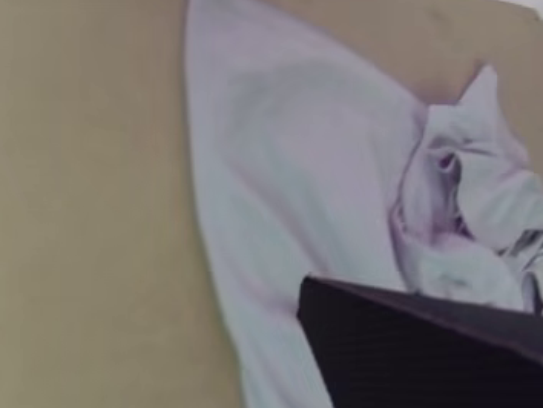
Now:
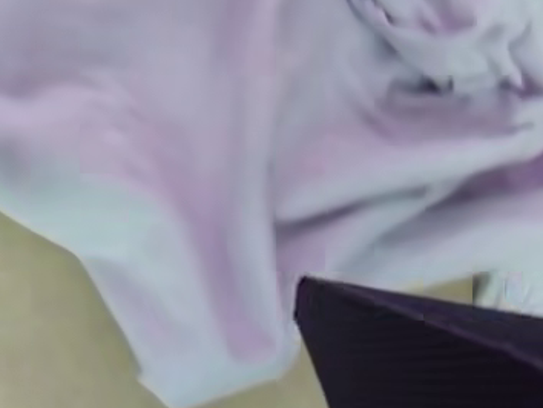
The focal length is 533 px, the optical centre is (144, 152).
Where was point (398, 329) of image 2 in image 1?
on the gripper
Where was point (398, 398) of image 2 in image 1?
on the gripper
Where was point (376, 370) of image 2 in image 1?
on the gripper
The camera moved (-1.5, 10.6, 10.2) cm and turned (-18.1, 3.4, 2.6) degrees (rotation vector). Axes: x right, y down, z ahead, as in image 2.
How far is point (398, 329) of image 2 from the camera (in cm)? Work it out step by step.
In image 1: it moves with the camera, so can't triangulate
Depth ≈ 7.0 cm
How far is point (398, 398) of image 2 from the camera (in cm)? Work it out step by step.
In image 1: it moves with the camera, so can't triangulate
Depth ≈ 6.8 cm
